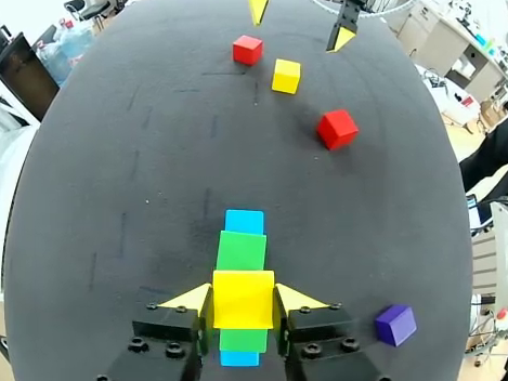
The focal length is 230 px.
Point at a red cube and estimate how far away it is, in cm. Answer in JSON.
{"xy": [336, 130], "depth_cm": 21.2}
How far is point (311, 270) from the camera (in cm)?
19.9
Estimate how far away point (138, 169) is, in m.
0.226
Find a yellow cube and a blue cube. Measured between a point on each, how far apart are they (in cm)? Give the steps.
Yellow cube: pixel (243, 293), depth: about 10.5 cm
Blue cube: pixel (247, 222), depth: about 18.1 cm
Offset across the image: about 2.9 cm
Depth offset = 18.1 - 10.5 = 7.6 cm
Distance = sqrt(offset across the image^2 + depth offset^2) = sqrt(2.9^2 + 7.6^2) = 8.1 cm
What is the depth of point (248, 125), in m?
0.245
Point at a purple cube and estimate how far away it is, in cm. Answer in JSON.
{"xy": [396, 325], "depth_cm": 15.3}
